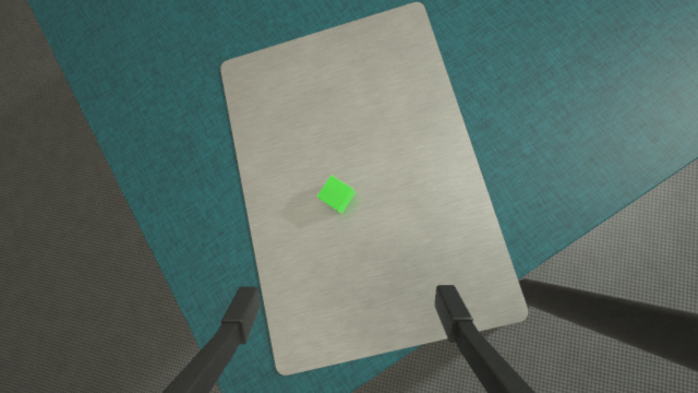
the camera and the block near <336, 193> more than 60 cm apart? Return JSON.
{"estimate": false}

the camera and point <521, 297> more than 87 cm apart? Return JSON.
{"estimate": false}

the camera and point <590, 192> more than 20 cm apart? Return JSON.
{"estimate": true}

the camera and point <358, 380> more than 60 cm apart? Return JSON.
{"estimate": false}

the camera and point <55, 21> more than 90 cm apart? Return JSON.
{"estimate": false}

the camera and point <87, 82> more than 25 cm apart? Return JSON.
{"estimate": true}

